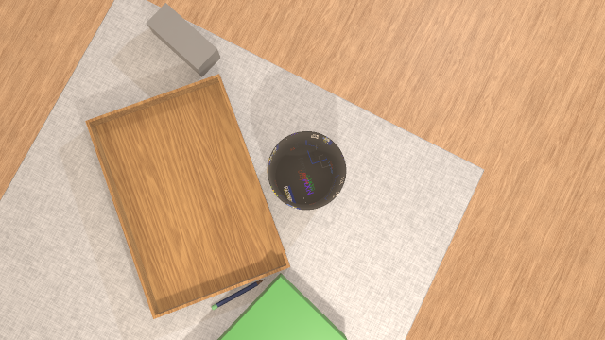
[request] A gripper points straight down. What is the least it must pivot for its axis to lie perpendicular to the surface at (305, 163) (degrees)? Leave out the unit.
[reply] 0
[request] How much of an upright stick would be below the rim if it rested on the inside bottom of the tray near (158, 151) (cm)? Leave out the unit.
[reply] 3
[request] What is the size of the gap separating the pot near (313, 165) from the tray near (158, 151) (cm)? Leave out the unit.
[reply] 2
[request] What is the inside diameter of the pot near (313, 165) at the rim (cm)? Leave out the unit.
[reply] 12
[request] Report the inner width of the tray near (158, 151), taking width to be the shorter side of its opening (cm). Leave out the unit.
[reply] 23
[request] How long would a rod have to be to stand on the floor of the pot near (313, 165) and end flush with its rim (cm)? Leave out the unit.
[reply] 10
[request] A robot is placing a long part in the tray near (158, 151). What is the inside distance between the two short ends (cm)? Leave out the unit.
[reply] 34
